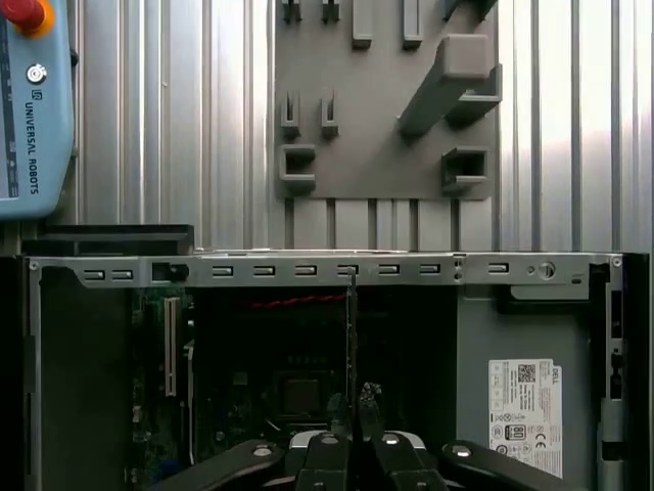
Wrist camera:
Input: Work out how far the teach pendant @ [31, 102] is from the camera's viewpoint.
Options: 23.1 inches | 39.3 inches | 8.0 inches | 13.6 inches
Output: 13.6 inches
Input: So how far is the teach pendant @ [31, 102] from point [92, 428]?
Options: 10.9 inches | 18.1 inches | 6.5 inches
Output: 10.9 inches
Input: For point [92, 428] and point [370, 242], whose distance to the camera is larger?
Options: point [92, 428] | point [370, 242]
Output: point [370, 242]
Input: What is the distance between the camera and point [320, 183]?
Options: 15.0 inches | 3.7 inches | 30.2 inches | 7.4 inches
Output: 15.0 inches
